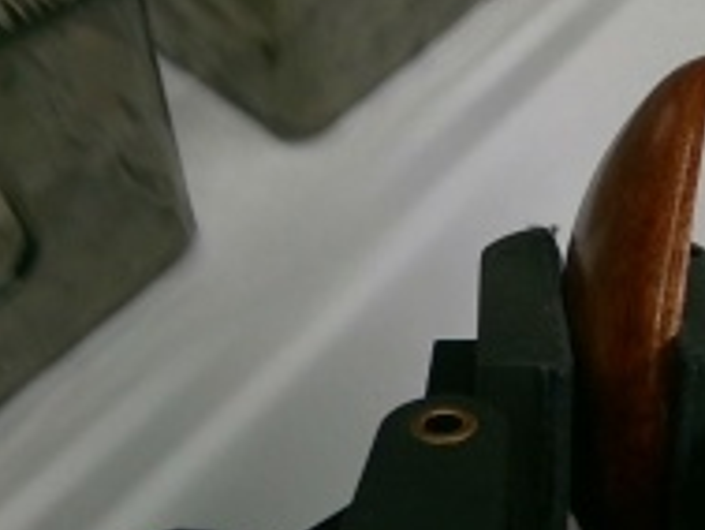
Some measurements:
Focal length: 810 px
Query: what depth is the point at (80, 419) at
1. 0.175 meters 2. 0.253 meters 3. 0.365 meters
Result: 1
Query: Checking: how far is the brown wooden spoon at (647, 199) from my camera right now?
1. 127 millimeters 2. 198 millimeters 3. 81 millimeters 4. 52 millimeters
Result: 3
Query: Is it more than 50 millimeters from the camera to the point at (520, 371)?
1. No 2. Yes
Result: 2
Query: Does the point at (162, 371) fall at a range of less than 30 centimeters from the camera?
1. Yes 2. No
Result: 1
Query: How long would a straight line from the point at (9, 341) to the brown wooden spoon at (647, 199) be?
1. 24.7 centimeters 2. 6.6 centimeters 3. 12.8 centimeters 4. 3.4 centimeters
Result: 3
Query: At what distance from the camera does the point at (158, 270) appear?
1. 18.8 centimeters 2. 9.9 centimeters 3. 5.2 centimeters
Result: 1
